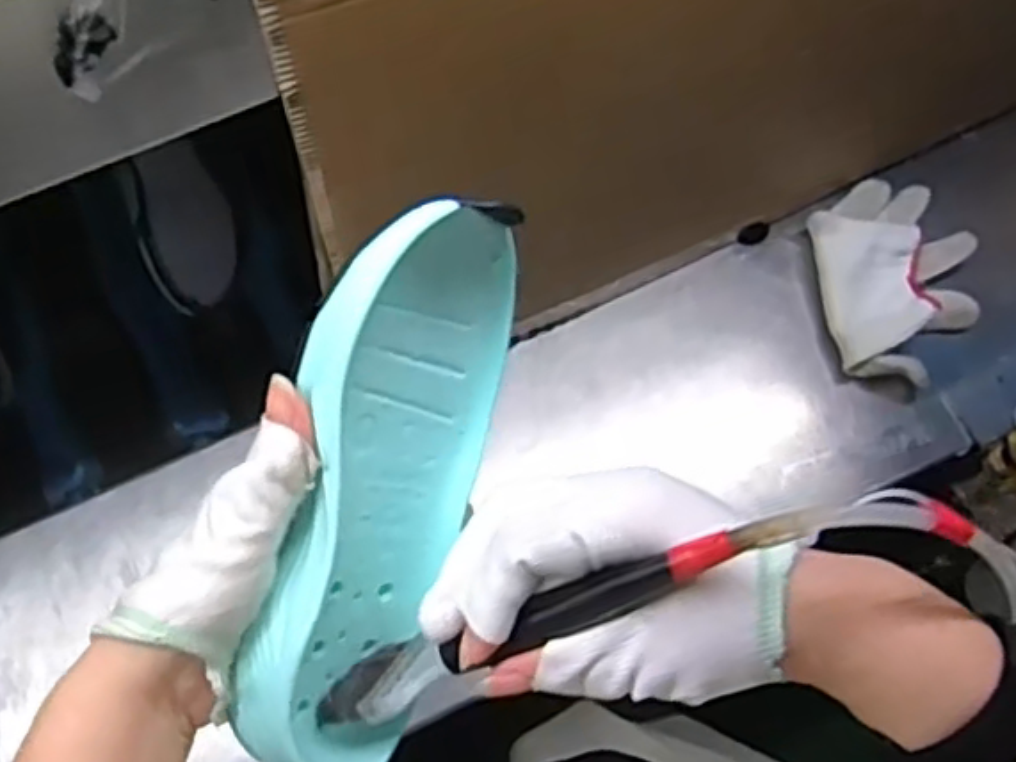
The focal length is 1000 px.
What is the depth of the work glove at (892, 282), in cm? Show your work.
Edges: (879, 178), (879, 378)
Physical size ≈ 14.7 cm
Apparent size = 378 − 178 = 200 px
Depth = focal length × physical size ÷ apparent size = 1000 × 14.7 ÷ 200 = 73.5 cm
